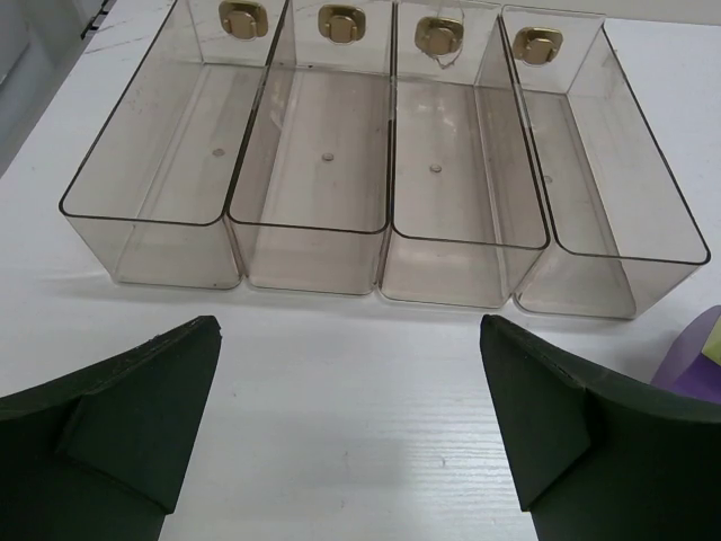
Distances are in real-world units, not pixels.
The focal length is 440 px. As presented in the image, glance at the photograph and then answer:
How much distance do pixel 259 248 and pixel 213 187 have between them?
99mm

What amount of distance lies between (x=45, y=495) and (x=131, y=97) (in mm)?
251

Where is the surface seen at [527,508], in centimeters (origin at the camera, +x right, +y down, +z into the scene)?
(4.1, 5.8, 10.9)

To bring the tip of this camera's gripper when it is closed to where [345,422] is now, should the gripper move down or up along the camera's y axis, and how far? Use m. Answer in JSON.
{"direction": "down", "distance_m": 0.055}

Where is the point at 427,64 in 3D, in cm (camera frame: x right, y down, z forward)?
(5.3, -17.6, 36.5)

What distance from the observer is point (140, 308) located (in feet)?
0.798

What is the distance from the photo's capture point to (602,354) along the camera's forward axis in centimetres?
24.5

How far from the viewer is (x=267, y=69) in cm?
27.2

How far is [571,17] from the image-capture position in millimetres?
333

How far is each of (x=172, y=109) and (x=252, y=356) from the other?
0.685 ft

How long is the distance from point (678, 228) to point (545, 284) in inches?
3.04

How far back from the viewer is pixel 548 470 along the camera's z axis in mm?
96

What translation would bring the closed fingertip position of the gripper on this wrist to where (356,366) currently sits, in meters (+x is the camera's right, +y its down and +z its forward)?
(0.002, 0.031, 0.083)

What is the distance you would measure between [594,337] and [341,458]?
157 millimetres

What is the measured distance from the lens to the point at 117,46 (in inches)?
14.95

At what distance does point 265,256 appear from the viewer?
0.750 ft

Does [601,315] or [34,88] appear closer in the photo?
[601,315]

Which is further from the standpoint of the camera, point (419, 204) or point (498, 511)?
point (419, 204)

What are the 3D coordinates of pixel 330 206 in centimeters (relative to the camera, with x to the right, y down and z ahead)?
(-2.2, -4.6, 29.2)

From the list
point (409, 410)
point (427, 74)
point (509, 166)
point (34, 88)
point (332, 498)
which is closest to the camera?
point (332, 498)

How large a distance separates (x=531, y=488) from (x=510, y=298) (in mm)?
165

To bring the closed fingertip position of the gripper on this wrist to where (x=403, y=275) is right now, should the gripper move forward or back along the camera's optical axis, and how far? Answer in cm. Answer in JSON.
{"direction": "forward", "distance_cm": 8.9}

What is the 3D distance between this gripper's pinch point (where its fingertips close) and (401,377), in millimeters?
93

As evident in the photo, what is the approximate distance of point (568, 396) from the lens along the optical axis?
0.086 m

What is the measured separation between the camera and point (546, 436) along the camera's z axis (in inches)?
3.81

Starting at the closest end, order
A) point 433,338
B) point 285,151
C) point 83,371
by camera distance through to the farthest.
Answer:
point 83,371 < point 433,338 < point 285,151
